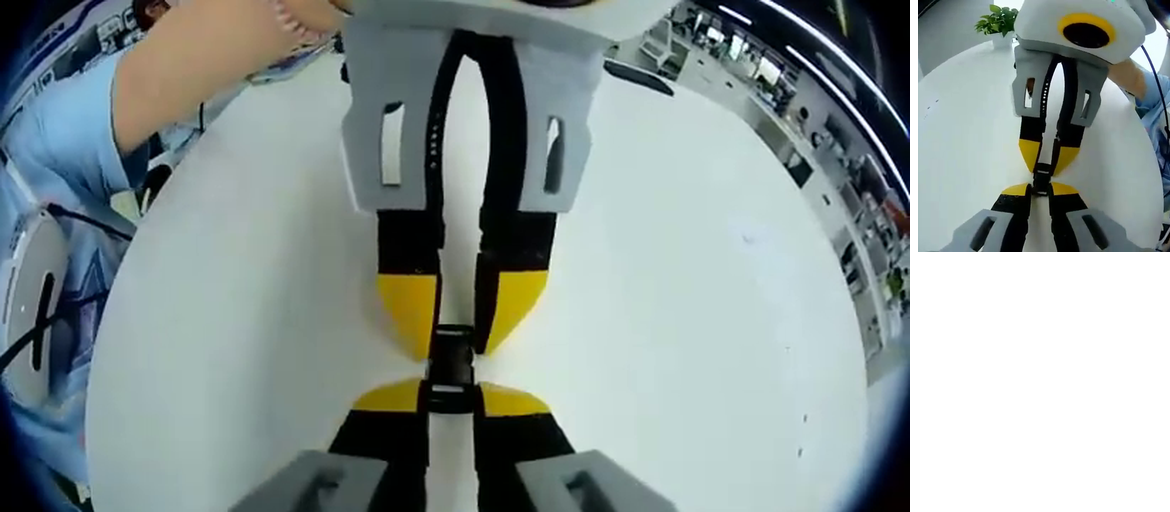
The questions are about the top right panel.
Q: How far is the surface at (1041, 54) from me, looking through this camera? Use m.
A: 0.080 meters
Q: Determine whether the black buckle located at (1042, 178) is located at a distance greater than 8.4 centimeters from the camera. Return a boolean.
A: True
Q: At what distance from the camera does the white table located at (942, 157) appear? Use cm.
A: 11.8 centimeters
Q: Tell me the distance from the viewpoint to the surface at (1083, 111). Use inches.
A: 4.2 inches
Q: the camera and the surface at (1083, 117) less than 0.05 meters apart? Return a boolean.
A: False
